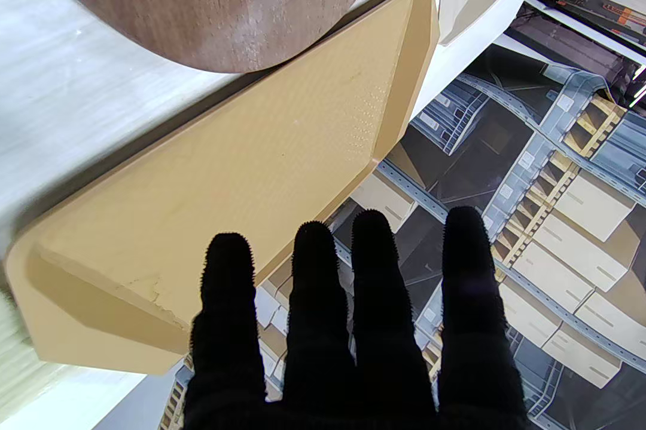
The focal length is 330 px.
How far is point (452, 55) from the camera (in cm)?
50.2
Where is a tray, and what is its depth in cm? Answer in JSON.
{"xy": [211, 196], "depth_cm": 23.9}
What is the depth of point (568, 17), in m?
1.084
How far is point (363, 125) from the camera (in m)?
0.382
